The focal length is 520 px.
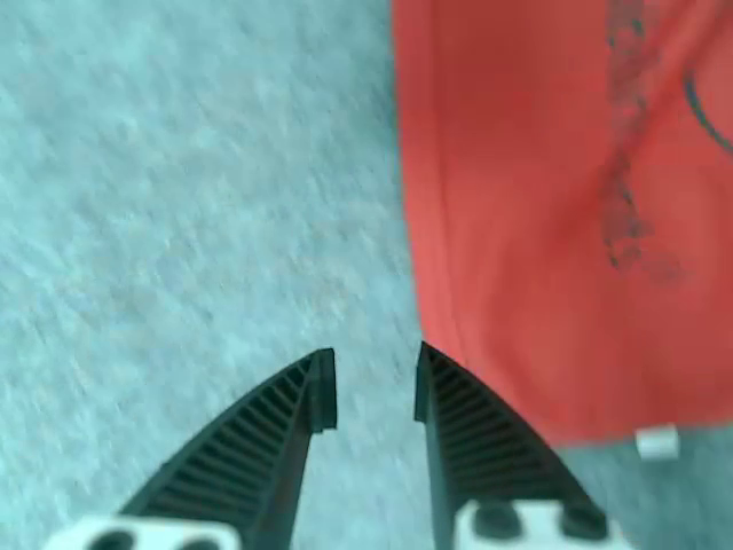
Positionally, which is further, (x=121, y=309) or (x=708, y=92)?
(x=121, y=309)

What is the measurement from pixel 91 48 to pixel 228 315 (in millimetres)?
127

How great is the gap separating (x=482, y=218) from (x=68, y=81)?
7.28 inches

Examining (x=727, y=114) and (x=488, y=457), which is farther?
(x=727, y=114)

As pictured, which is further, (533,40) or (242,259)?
(242,259)

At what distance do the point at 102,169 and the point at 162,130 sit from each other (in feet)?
0.107

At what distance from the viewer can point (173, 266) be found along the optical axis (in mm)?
230

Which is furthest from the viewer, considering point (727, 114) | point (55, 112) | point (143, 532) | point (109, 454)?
point (109, 454)

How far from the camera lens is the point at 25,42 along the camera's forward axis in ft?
0.724

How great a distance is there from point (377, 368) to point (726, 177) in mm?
156

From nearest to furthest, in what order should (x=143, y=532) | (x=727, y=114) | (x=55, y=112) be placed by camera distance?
(x=143, y=532) → (x=727, y=114) → (x=55, y=112)

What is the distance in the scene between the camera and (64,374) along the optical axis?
0.246 m

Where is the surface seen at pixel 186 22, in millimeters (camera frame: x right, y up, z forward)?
(-73, 104, 213)

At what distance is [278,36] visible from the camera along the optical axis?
8.29 inches

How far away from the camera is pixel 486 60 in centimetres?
20.1

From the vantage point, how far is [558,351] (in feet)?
0.688

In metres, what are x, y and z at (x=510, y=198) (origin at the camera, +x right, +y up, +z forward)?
(0.058, 0.031, 0.205)

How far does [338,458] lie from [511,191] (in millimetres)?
140

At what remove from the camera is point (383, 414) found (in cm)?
23.0

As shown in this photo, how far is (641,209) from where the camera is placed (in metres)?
0.202

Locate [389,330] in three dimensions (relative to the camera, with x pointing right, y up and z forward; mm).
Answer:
(11, -24, 224)

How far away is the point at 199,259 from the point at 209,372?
5.2 centimetres

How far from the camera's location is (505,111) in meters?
0.203
